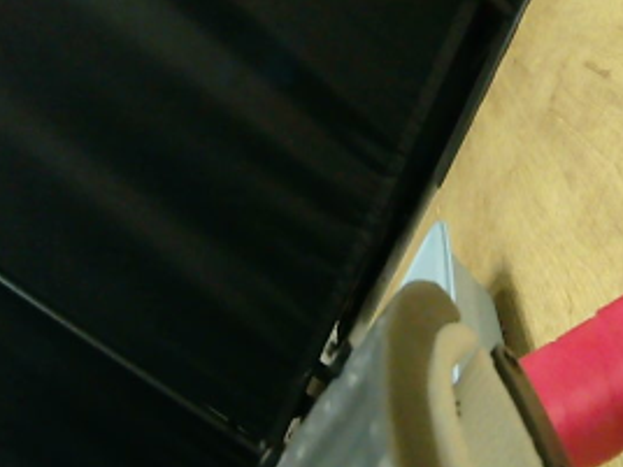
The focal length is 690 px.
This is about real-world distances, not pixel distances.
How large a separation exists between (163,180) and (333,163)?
0.167m

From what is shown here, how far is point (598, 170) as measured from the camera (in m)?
0.312

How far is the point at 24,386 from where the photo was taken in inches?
29.70

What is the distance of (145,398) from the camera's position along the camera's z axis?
29.92 inches

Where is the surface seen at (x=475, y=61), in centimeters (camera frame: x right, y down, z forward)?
(16.5, -17.3, 67.2)

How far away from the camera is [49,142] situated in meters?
0.697

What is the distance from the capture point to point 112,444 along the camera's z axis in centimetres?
77.2

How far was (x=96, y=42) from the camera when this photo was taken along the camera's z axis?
0.671 m

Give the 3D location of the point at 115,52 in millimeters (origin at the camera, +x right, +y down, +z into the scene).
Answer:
(-182, -172, 674)

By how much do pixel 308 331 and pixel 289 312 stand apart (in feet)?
0.108

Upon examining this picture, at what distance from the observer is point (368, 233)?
721 millimetres

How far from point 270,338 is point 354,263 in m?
0.117

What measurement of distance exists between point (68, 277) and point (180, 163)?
0.523ft

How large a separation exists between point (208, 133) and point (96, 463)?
366 mm

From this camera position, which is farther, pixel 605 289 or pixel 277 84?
pixel 277 84

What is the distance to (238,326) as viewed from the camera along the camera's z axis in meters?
0.746

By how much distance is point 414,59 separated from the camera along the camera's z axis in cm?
67.1

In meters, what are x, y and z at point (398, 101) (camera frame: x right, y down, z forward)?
(0.088, -0.133, 0.683)

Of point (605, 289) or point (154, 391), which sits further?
point (154, 391)

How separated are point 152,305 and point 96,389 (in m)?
0.104
